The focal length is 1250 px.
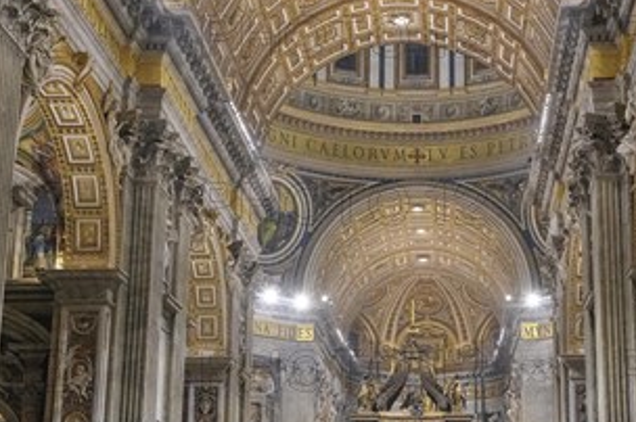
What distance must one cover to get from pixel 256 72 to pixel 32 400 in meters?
11.4

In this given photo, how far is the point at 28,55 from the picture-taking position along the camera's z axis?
1535 cm

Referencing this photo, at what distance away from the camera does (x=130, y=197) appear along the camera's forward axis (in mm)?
20491

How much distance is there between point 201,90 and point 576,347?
1068 cm

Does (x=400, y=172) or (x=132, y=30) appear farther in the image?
(x=400, y=172)

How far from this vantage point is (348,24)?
31834 millimetres

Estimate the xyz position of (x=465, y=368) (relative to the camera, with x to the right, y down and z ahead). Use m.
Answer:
(6.31, 6.76, 52.99)

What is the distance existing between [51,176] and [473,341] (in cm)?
3470

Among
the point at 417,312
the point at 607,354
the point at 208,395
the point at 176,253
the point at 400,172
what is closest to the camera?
the point at 607,354

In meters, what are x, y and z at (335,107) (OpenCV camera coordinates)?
(0.60, -3.40, 41.26)

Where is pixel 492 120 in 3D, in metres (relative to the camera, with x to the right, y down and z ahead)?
(5.67, -2.96, 40.42)

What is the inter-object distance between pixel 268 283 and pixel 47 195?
61.8 feet

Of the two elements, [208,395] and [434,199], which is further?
[434,199]

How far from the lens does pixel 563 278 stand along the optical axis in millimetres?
28630

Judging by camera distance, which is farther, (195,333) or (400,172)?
(400,172)

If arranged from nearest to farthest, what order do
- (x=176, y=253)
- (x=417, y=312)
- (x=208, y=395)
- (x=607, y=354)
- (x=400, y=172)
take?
(x=607, y=354) → (x=176, y=253) → (x=208, y=395) → (x=400, y=172) → (x=417, y=312)

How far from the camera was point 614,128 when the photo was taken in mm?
19631

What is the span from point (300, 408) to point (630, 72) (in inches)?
1066

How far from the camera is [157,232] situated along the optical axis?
20.7 meters

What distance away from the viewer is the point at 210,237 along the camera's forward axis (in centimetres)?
2715

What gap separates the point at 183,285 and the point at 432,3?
37.7ft

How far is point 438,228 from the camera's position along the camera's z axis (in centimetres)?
4547

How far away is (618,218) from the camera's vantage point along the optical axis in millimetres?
19538
